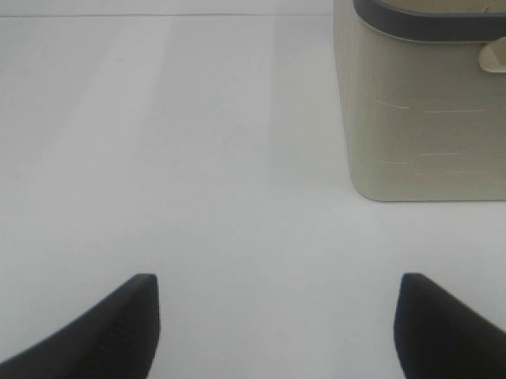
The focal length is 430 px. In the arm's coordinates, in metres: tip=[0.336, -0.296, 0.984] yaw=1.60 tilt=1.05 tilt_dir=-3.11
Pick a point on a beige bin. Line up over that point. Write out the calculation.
Beige bin: pixel (449, 112)
Going straight down, the gripper lands: below the image
Gap right in the image ~ 0.127 m
Gap up in the image ~ 0.187 m
Image right, in the arm's axes = (cos(yaw), sin(yaw)) = (cos(1.60), sin(1.60)) = (-0.029, 1.000)
Image up, in the arm's axes = (-sin(yaw), cos(yaw)) = (-1.000, -0.029)
Move = gap right * image right + gap up * image up = 0.127 * (-0.029, 1.000) + 0.187 * (-1.000, -0.029) = (-0.191, 0.122) m
Target = tip + move = (0.336, -0.296) + (-0.191, 0.122) = (0.145, -0.174) m
Distance to move = sqrt((-0.191)**2 + 0.122**2) = 0.227 m
Lined up before moving (within 0.02 m)? 0.227 >= 0.02, so no
